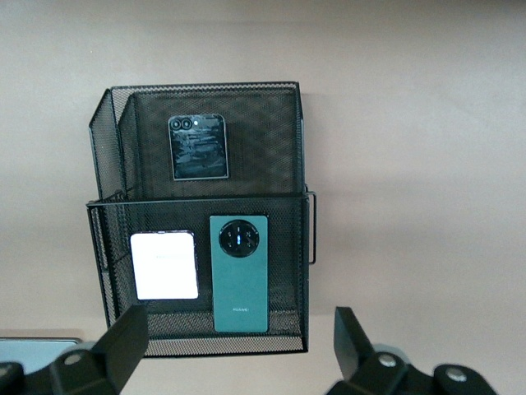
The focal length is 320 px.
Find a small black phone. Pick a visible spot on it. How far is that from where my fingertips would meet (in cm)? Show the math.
Where the fingertips would meet: pixel (244, 314), depth ≈ 16.4 cm
Small black phone: pixel (198, 136), depth ≈ 45.8 cm
Forward = object depth - fingertip depth = 45.8 - 16.4 = 29.4 cm
Right of the fingertips ≈ -8.5 cm
Down from the fingertips ≈ -15.0 cm
Straight-line distance = sqrt(forward^2 + right^2 + down^2) = sqrt(29.4^2 + (-8.5)^2 + (-15.0)^2) = 34.1 cm
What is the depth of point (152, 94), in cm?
46.8
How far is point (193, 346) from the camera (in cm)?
41.3
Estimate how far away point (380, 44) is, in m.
0.46
